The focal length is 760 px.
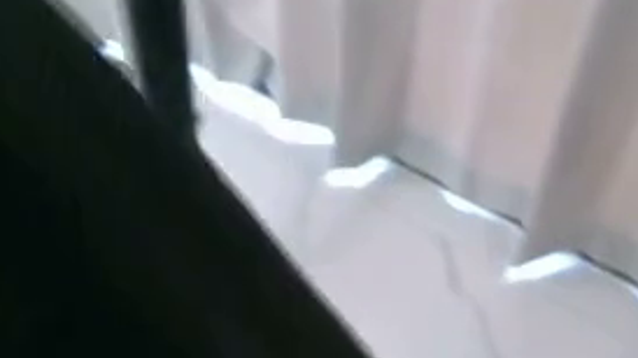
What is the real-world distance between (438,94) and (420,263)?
0.315 metres

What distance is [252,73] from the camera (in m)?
1.670

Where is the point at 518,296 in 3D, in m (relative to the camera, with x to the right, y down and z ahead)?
(0.362, 0.213, 1.325)

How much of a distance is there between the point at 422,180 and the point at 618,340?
0.496 m

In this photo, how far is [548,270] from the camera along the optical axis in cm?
135.9

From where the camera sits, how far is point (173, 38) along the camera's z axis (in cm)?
65.5

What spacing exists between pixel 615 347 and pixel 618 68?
487 mm

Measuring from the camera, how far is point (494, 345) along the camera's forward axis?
1253mm

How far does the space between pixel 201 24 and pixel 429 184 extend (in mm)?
593

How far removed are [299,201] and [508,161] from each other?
1.342 ft

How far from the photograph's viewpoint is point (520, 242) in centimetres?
135.4

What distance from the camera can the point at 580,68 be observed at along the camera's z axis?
1.111 metres

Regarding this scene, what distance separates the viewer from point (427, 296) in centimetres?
132.6

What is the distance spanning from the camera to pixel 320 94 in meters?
1.539

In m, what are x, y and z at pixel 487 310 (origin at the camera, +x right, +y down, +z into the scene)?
(0.300, 0.234, 1.301)

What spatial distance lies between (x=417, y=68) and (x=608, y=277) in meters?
0.527

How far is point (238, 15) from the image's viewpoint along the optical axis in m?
1.588

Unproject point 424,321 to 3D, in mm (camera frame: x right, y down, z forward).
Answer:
(185, 249, 1285)
